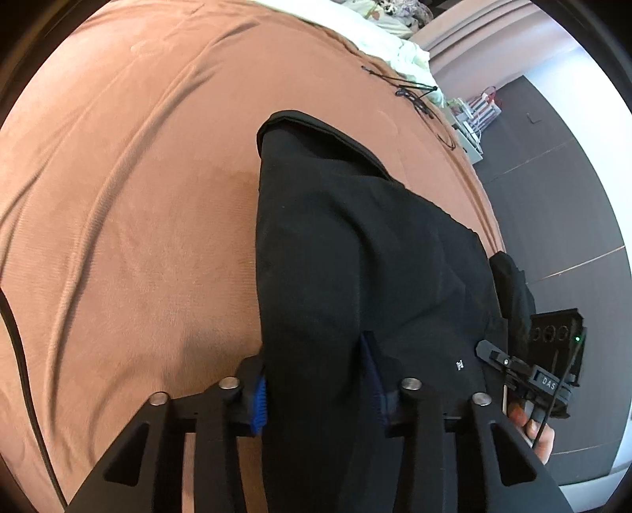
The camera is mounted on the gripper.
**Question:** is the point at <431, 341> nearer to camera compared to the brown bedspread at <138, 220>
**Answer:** no

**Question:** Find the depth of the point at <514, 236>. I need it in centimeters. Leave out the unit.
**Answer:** 110.7

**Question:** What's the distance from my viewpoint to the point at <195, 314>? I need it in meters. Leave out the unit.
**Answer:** 0.107

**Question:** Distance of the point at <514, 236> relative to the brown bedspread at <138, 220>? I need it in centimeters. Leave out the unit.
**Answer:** 165.2

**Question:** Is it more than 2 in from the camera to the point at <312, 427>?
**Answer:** yes

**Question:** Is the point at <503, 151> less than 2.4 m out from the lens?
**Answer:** yes

